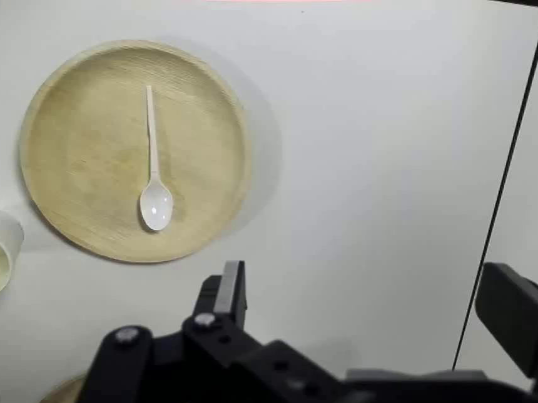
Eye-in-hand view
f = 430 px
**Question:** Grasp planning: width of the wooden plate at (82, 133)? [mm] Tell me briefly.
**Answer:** For the wooden plate at (82, 133), the width is 242 mm.

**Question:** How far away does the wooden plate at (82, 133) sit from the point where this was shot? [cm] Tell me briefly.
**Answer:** The wooden plate at (82, 133) has a depth from the camera of 46.9 cm.

